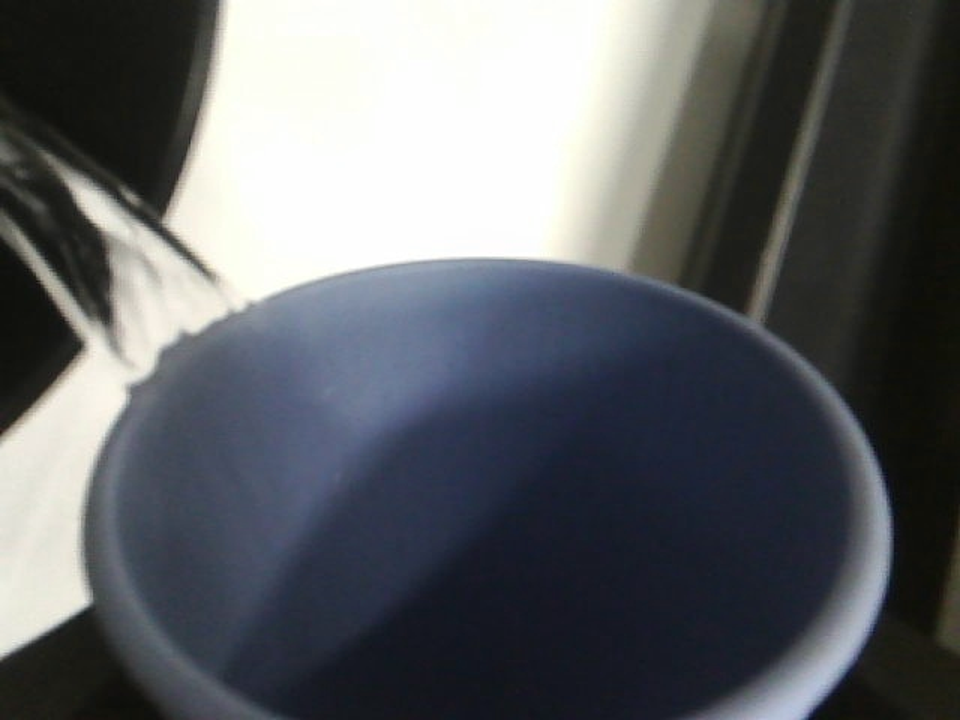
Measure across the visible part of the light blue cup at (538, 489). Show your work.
Actual span ≈ 8.4 cm
Edge pixels: (92, 489), (881, 489)
Span in pixels = 881 − 92 = 789 px
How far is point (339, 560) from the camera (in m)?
0.09
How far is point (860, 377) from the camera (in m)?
0.32
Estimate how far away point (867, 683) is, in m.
0.07
